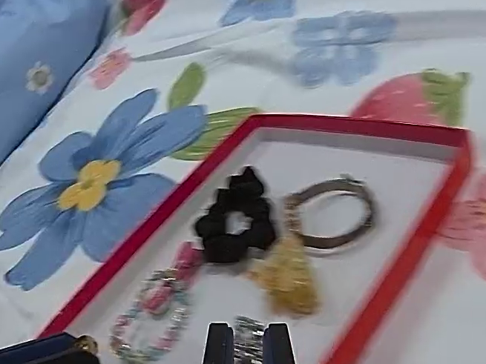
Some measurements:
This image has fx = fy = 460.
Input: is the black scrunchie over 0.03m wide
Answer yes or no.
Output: yes
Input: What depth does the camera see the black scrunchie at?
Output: 0.311m
